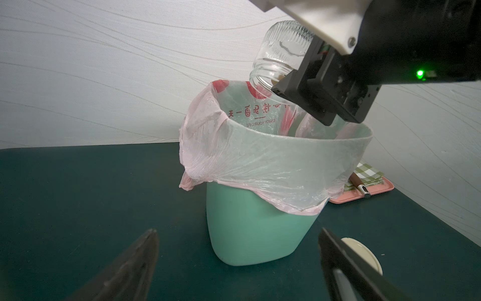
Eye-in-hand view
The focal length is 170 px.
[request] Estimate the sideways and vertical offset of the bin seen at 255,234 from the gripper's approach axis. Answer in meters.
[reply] To center the bin seen at 255,234 on the tool axis, the gripper moves 0.025 meters to the right and 0.129 meters down.
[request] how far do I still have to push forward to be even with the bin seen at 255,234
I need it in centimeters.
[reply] The forward offset of the bin seen at 255,234 from the gripper's fingertips along the tool axis is 10.0 centimeters.
